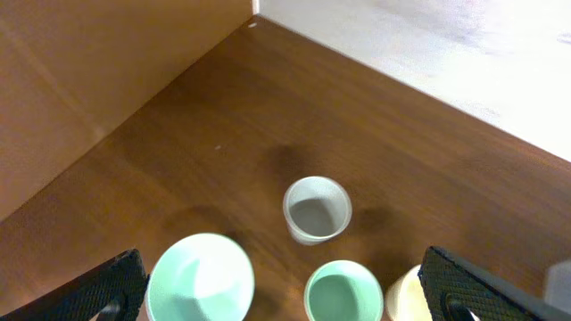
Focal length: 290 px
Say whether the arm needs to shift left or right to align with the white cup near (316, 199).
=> Right, that's it.
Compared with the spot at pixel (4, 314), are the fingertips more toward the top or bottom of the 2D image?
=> The fingertips are closer to the top edge than the spot at pixel (4, 314).
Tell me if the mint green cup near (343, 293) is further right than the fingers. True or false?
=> True.
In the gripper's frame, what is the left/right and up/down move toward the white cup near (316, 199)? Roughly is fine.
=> Shift 42 mm to the right and 154 mm down.
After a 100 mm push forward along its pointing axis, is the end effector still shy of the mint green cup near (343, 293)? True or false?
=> True.
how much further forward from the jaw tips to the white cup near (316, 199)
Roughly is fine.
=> The white cup near (316, 199): 271 mm.
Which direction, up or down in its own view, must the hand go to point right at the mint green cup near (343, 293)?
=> Shift down.
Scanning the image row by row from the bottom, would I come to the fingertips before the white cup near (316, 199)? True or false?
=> True.
